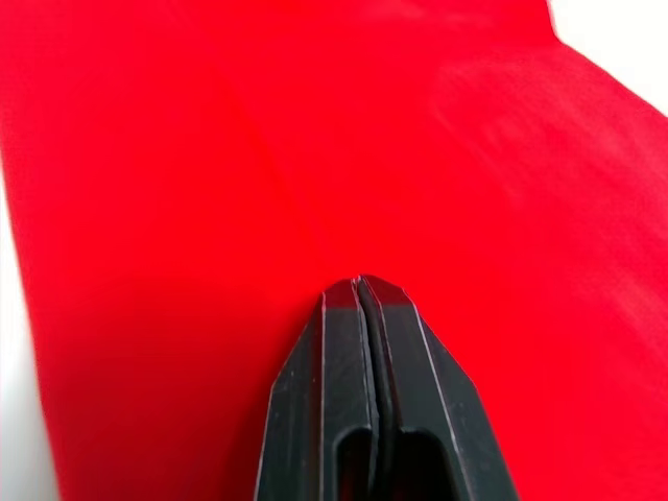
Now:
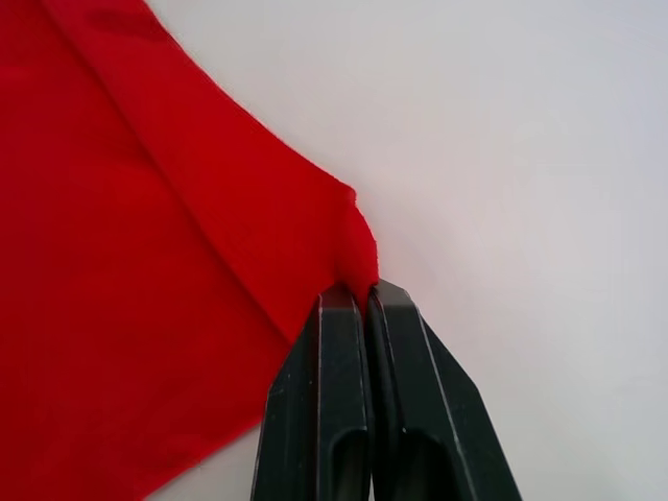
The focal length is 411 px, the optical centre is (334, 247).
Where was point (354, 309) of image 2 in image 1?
on the gripper
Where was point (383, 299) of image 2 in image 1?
on the gripper
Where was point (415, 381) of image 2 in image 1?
on the gripper
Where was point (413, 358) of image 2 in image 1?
on the gripper
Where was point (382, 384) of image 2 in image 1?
on the gripper
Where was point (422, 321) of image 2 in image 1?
on the gripper
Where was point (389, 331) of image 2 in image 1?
on the gripper
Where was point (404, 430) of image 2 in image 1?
on the gripper
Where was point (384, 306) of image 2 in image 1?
on the gripper
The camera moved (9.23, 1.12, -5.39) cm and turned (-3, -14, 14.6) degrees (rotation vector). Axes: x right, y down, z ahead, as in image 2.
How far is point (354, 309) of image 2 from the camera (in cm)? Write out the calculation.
In image 1: it moves with the camera, so can't triangulate
Estimated depth: about 7.4 cm
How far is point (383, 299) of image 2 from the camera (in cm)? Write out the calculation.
In image 1: it moves with the camera, so can't triangulate
Estimated depth: about 7.6 cm
